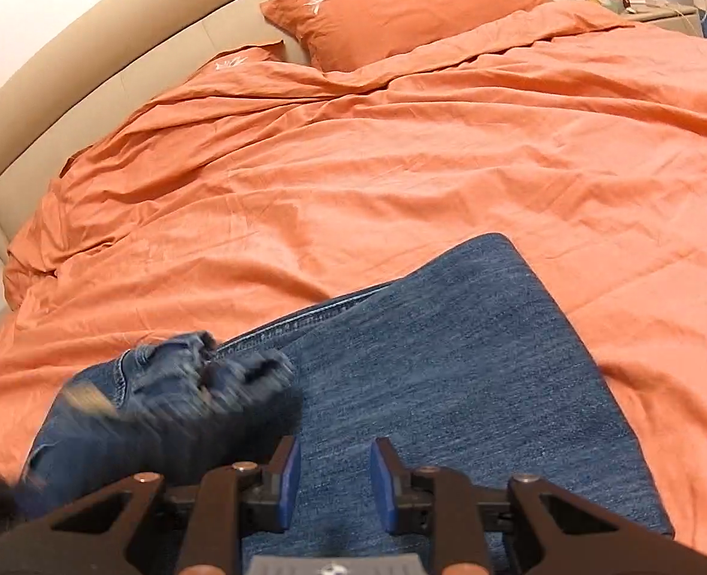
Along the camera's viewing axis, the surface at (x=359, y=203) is 16.7 inches out.
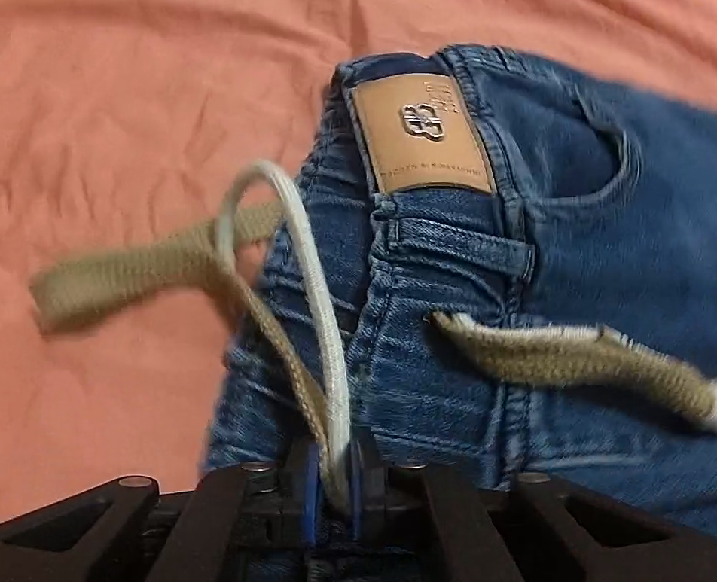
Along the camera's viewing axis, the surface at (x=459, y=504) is 3.5 inches out.
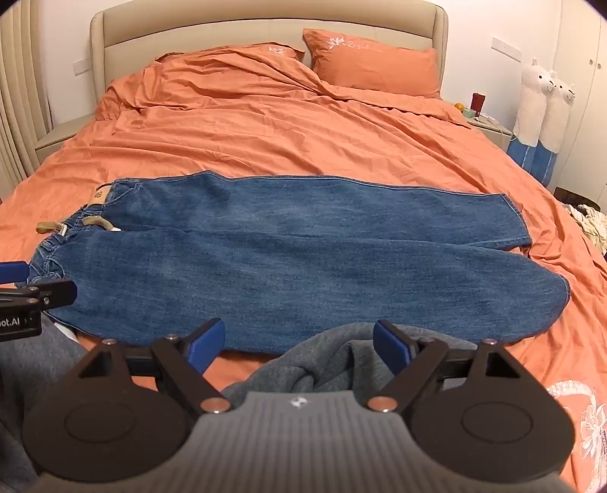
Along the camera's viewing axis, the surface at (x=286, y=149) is 23.9 inches out.
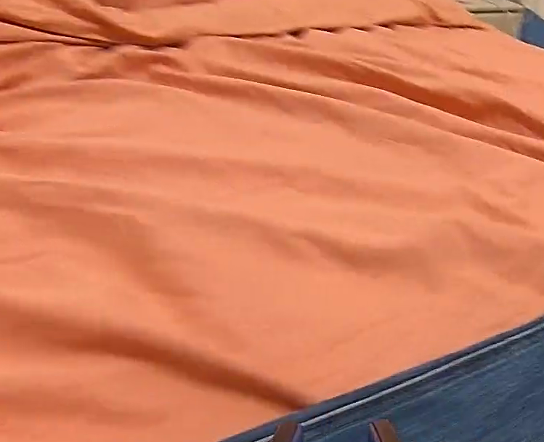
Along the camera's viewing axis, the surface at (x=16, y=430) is 9.1 inches out.
